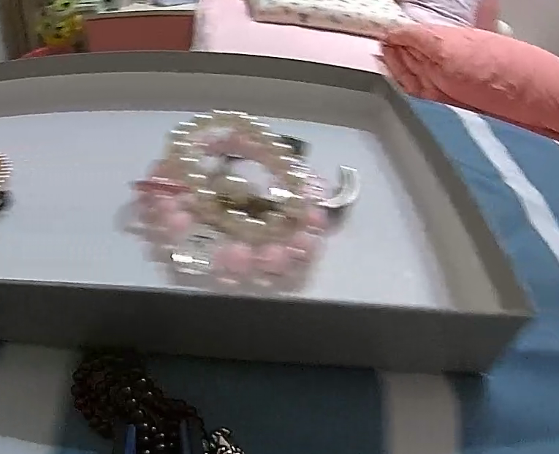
From the lens, the spot at pixel 260,143 is about 202 millimetres away.
Between the spot at pixel 163,29 and the spot at pixel 451,74, the one that comes first in depth is the spot at pixel 451,74.
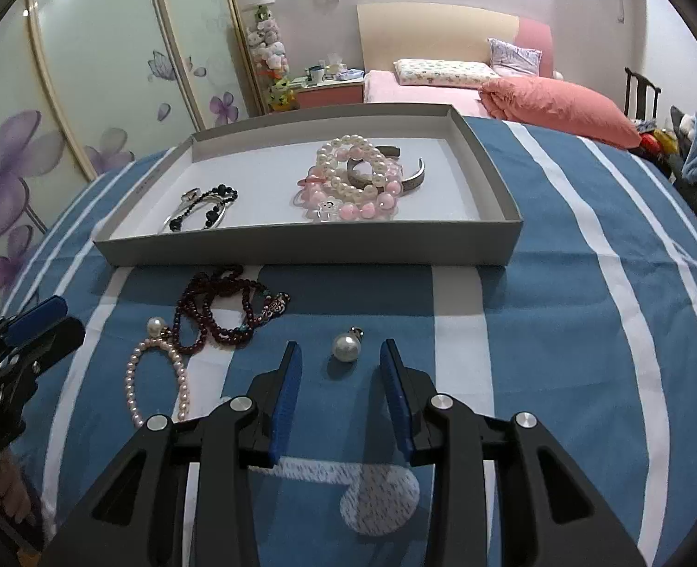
From the lens, the spot at pixel 587,259 is about 148 millimetres away.
Between the spot at pixel 254,299 and the spot at pixel 546,398, the one that comes first in depth is the spot at pixel 546,398.
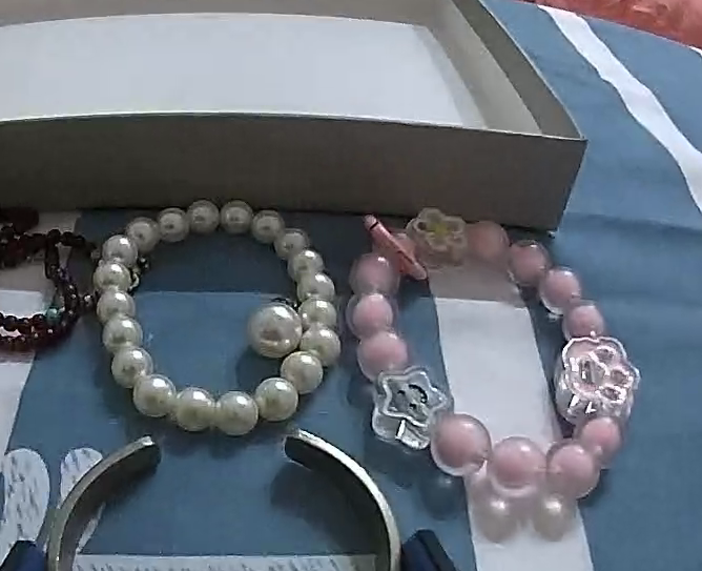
From the lens, the spot at pixel 602,399 is about 149 millimetres away.
Between the spot at pixel 193,401 and the spot at pixel 397,106, the one that comes first in depth is the spot at pixel 193,401.
